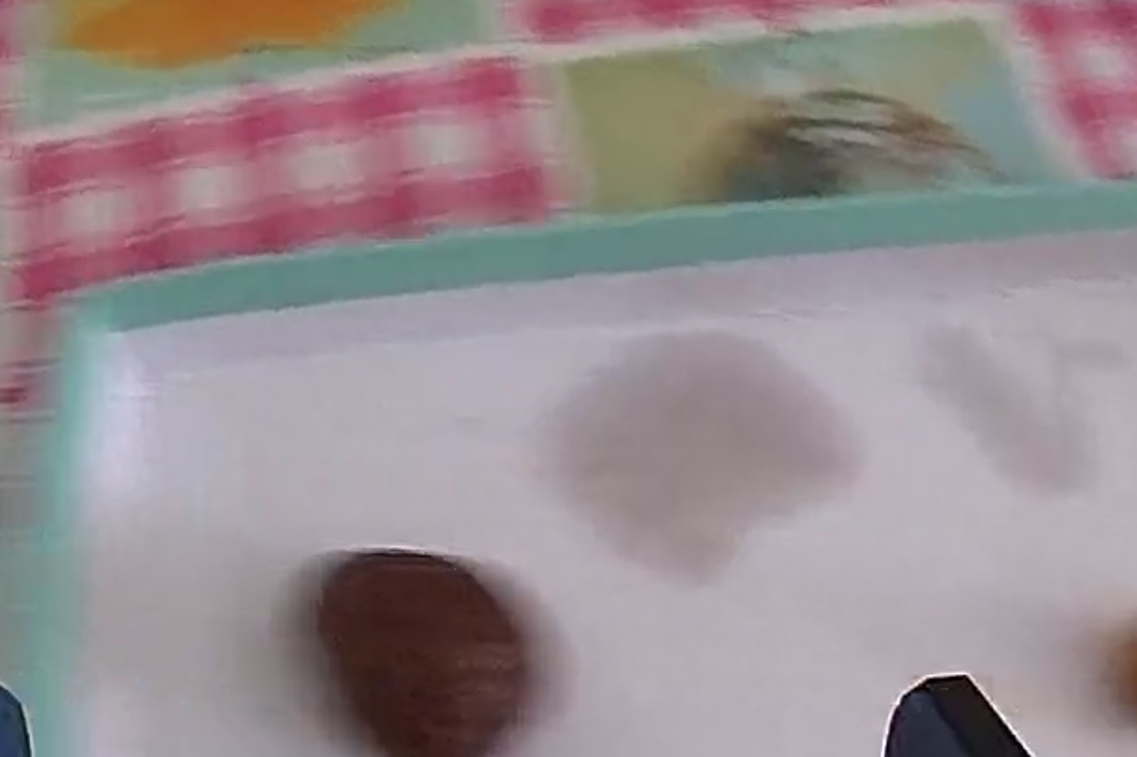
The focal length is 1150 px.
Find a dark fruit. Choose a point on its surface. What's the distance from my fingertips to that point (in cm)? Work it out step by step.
Where the fingertips would meet: pixel (458, 690), depth ≈ 12.9 cm
Dark fruit: pixel (429, 655), depth ≈ 17.1 cm
Forward = object depth - fingertip depth = 17.1 - 12.9 = 4.2 cm
Right of the fingertips ≈ -0.4 cm
Down from the fingertips ≈ 0.6 cm
Straight-line distance = √(forward² + right² + down²) = √(4.2² + (-0.4)² + 0.6²) = 4.3 cm
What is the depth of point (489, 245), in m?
0.206
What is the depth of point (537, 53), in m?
0.255
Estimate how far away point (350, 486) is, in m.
0.213
